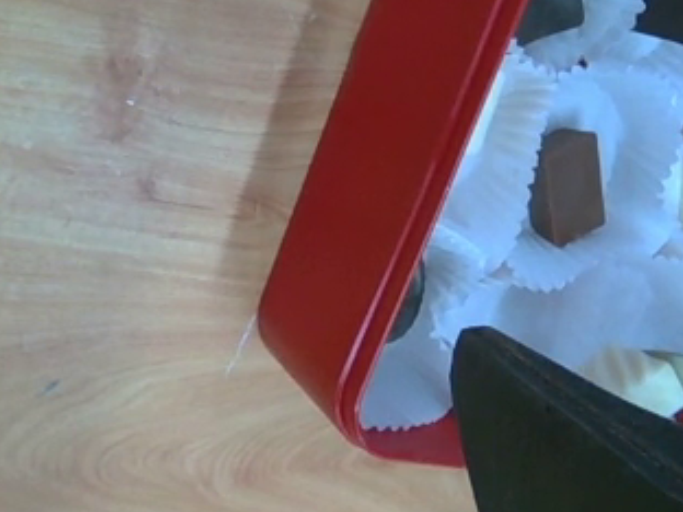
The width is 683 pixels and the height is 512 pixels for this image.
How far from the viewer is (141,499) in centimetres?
31.5

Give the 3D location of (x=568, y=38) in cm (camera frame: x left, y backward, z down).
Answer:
(-6.7, -29.8, -6.6)

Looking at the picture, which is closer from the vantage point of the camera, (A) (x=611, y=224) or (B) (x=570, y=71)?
(B) (x=570, y=71)

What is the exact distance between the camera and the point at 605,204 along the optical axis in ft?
1.099

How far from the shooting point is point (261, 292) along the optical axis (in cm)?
30.5

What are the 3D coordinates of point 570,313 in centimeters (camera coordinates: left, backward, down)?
(-7.6, -34.3, 2.0)

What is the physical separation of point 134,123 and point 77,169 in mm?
21

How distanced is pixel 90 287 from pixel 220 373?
57 mm

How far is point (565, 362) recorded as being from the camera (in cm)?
35.3

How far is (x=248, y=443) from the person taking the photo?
1.073 feet

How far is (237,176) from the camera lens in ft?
0.934

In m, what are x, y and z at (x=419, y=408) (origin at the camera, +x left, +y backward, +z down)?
(-0.023, -0.314, 0.049)

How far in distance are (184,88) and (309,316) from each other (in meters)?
0.076

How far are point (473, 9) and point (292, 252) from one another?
0.303ft

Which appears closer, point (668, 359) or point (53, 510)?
point (53, 510)

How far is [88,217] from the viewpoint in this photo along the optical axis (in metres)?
0.266

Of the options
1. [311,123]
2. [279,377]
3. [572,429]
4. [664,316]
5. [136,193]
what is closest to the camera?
[572,429]

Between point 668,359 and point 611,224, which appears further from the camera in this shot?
point 668,359

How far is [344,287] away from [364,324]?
15mm

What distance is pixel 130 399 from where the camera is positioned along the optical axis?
298mm

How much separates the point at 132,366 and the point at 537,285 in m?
0.136

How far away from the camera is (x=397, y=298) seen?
255 mm

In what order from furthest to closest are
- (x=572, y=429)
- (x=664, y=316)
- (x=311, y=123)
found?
(x=664, y=316) → (x=311, y=123) → (x=572, y=429)
